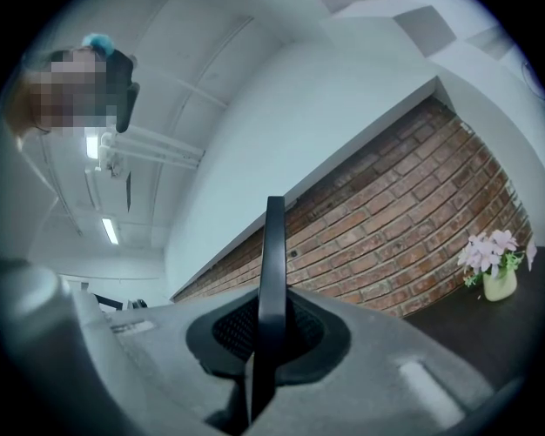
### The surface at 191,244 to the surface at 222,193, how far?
85.2 centimeters

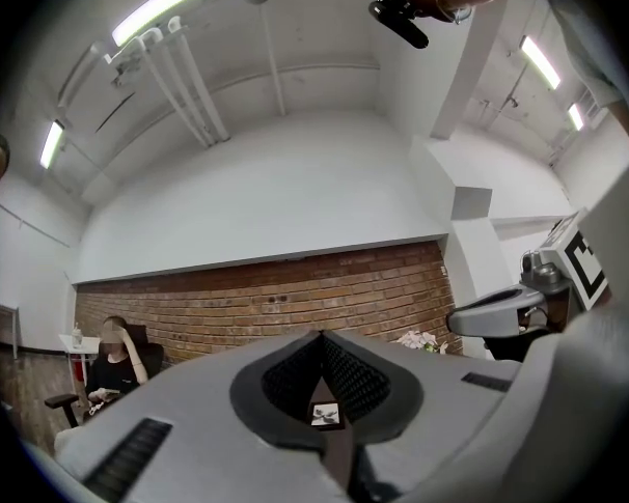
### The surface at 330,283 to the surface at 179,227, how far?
119.5 centimeters

